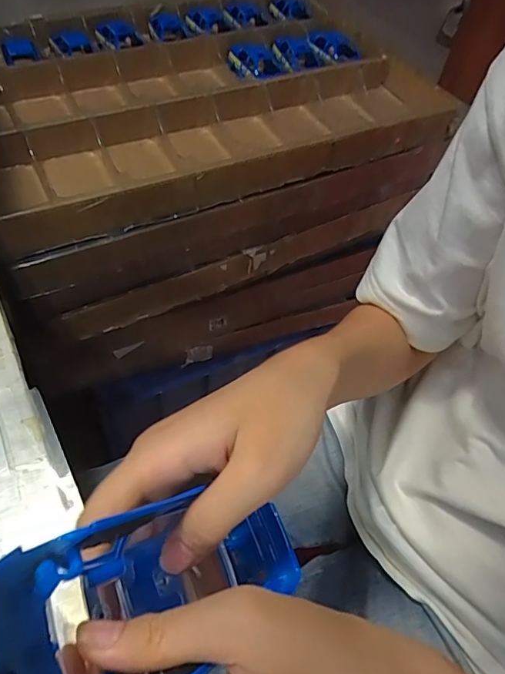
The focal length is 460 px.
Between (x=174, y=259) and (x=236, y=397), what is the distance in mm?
429

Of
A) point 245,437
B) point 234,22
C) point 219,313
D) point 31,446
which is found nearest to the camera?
point 245,437

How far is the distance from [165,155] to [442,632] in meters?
0.620

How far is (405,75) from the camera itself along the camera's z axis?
74.6 centimetres

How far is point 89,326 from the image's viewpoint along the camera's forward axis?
1.944 feet

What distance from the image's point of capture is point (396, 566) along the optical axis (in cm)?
41.1

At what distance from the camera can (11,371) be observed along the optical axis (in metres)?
0.295

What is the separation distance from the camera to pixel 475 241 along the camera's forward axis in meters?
0.302

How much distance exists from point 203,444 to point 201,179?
0.427 meters

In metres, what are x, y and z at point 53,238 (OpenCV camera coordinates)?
(-0.213, -0.105, 0.483)

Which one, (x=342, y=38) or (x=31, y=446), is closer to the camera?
(x=31, y=446)

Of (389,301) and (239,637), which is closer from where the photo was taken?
(239,637)

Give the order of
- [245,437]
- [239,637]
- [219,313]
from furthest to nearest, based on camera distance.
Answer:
1. [219,313]
2. [245,437]
3. [239,637]

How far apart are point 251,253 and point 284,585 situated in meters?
0.533

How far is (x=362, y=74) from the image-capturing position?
2.409 ft

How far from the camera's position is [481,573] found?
0.355 metres

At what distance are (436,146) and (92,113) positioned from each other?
0.493 meters

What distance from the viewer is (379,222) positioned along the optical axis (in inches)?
31.76

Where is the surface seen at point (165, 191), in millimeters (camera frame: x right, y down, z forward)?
(-99, -164, 518)

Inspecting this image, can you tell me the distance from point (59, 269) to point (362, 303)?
331mm

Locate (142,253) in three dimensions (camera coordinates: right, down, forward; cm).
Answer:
(-13.3, -10.0, 55.3)

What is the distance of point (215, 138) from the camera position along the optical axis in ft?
2.168

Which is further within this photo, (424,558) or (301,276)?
(301,276)
